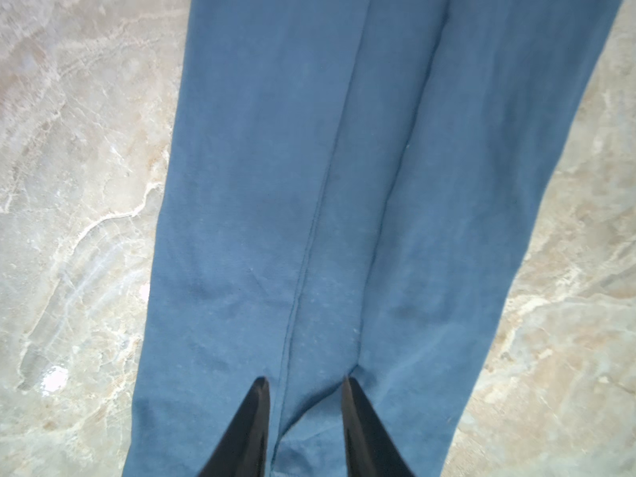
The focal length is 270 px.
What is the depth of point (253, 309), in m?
0.184
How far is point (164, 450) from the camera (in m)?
0.197
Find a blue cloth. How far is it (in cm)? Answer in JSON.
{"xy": [372, 125], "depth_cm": 17.0}
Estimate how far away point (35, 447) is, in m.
0.192
